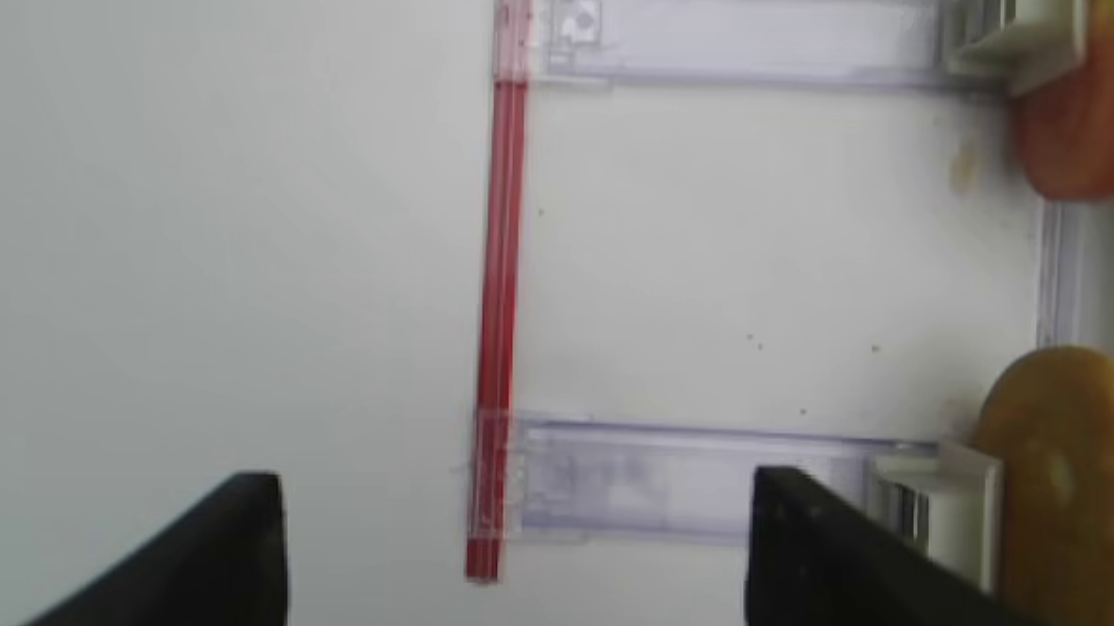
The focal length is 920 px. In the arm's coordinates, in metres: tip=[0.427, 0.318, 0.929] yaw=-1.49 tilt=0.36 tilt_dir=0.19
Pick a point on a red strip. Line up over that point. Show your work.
Red strip: at (498, 322)
Spot straight below the gripper: (532, 399)
Offset right in the image ~ -0.010 m
Offset up in the image ~ 0.024 m
Image right, in the arm's axes = (cos(yaw), sin(yaw)) = (cos(-1.49), sin(-1.49)) = (0.081, -0.997)
Image up, in the arm's axes = (-sin(yaw), cos(yaw)) = (0.997, 0.081)
Move = offset right * image right + offset up * image up = -0.010 * (0.081, -0.997) + 0.024 * (0.997, 0.081) = (0.023, 0.012) m
New position = tip + move = (0.427, 0.318) + (0.023, 0.012) = (0.450, 0.330) m
Distance to move = sqrt(0.023**2 + 0.012**2) = 0.026 m
Lined up before the move (within 0.02 m)? 0.026 >= 0.02, so no
